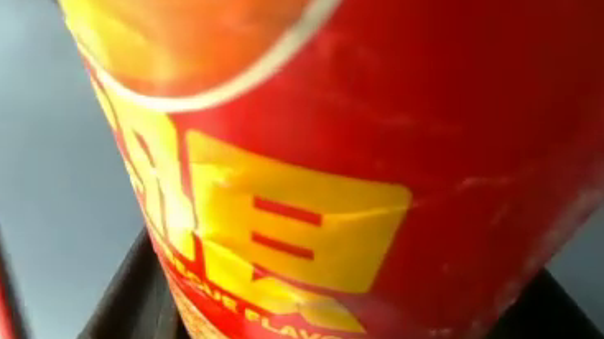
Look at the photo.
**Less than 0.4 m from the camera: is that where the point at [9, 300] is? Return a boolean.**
true

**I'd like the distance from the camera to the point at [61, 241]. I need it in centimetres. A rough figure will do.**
29 cm

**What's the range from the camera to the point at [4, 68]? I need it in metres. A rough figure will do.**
0.40 m

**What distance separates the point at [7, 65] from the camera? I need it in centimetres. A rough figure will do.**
40 cm

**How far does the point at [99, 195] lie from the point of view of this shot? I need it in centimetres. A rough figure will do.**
32 cm

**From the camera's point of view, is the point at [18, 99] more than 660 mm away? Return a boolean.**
false

